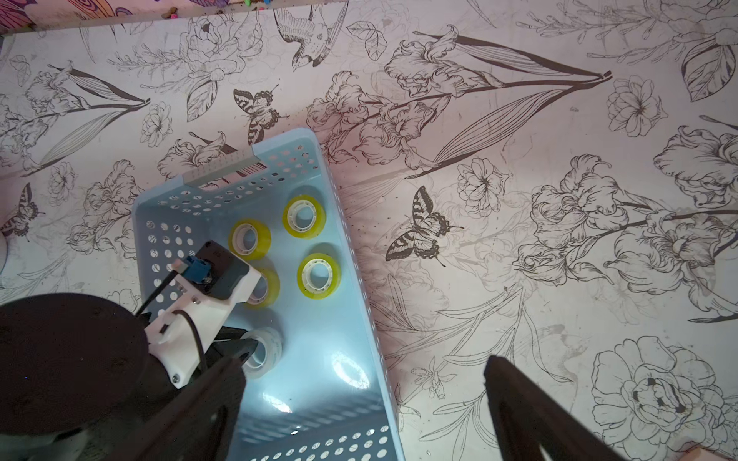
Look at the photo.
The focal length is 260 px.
**Looking at the wrist camera feed, what's the up/down separation between the blue basket near <319, 410> and the gripper's pointing line? Reply in plain English.**
You need 21.4 cm down.

**Distance from the jaw tips to the yellow roll near <303, 202> along the approach axis? Reply in plain English.**
Close to 22.8 cm.

**Find the left/right offset of the blue basket near <319, 410> relative to the tips of the gripper. Reply in plain English.**
Approximately 5.0 cm left.

**How far is the blue basket near <319, 410> in front of your fingers, counting only the direction they point? Reply in plain English.**
Roughly 11.2 cm.

**Which direction and how far sideways to align the fingertips with the yellow roll near <303, 202>? Reply in plain English.**
7.3 cm left, approximately.

